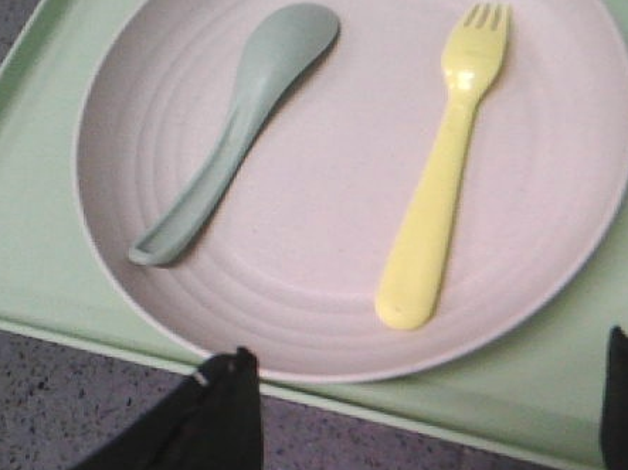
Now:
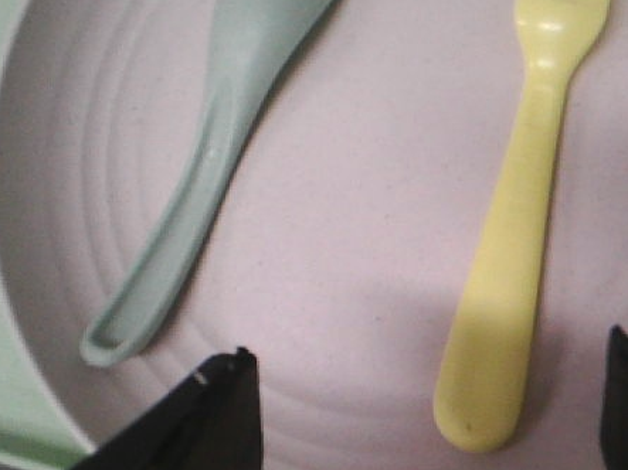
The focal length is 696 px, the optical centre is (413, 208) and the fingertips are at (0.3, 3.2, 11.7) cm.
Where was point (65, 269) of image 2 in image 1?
[120, 209]
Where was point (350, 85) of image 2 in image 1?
[331, 104]
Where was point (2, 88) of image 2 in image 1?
[92, 91]
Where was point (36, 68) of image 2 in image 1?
[115, 82]
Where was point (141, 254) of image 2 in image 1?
[174, 202]
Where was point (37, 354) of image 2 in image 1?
[101, 250]
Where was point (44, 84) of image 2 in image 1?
[119, 92]
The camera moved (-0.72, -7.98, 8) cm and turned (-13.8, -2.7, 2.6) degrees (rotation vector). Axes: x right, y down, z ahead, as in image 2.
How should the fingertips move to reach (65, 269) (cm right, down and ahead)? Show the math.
In image 1: (120, 209)
Lens distortion: small
With the camera's turn undone = (120, 209) rotated by (13.8, 2.7, -2.6) degrees = (147, 53)
Shift in y = 53 − 269 = -216 px
Pixels from centre = 53 − 208 = -155 px
Depth = (focal length × move down − pixels from centre × move ahead) ÷ shift = (696 × (-7.98) − (-155) × 8) ÷ (-216) = (-5554.08 − (-1240)) ÷ (-216) = -4314.08 ÷ (-216) = 20.0 cm
Right of the camera = (x − centre x) × depth ÷ focal length = (65 − 413) × 20.0 ÷ 696 = -10.0 cm
Down from the camera = (y − centre y) × depth ÷ focal length = (269 − 208) × 20.0 ÷ 696 = 1.8 cm
Offset = (right, down, depth) − fingertips = (-10.0, 1.8, 20.0) − (0.3, 3.2, 11.7) = (-10.3, -1.4, 8.3) cm
Between the fingers? no
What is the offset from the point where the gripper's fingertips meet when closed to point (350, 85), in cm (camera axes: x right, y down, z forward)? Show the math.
In image 1: (331, 104)
Lens distortion: small
With the camera's turn undone = (331, 104) rotated by (13.8, 2.7, -2.6) degrees = (351, -73)
Shift in y = -73 − 85 = -158 px
Pixels from centre = -73 − 208 = -281 px
Depth = (focal length × move down − pixels from centre × move ahead) ÷ shift = (696 × (-7.98) − (-281) × 8) ÷ (-158) = (-5554.08 − (-2248)) ÷ (-158) = -3306.08 ÷ (-158) = 20.9 cm
Right of the camera = (x − centre x) × depth ÷ focal length = (350 − 413) × 20.9 ÷ 696 = -1.9 cm
Down from the camera = (y − centre y) × depth ÷ focal length = (85 − 208) × 20.9 ÷ 696 = -3.7 cm
Offset = (right, down, depth) − fingertips = (-1.9, -3.7, 20.9) − (0.3, 3.2, 11.7) = (-2.2, -6.9, 9.2) cm
Between the fingers? no
